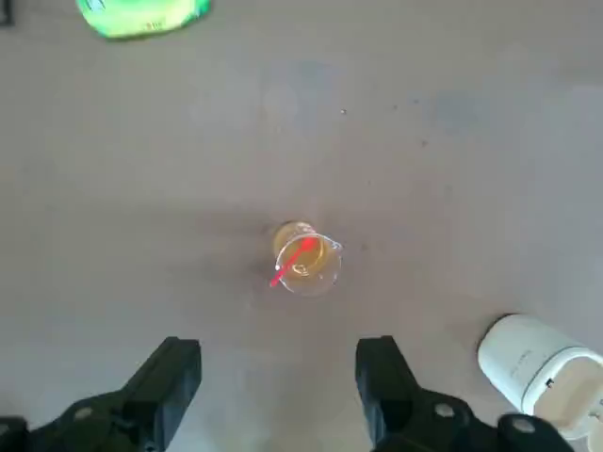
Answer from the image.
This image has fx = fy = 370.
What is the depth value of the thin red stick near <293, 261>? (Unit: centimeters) 50.9 cm
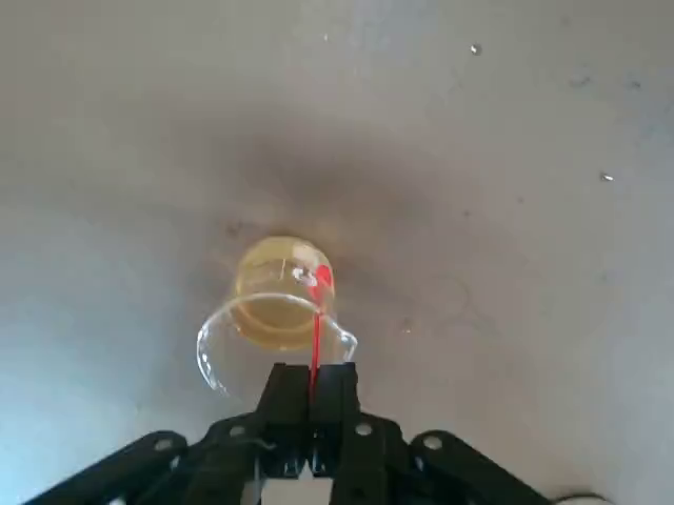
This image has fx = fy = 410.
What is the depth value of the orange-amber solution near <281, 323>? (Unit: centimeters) 28.7 cm
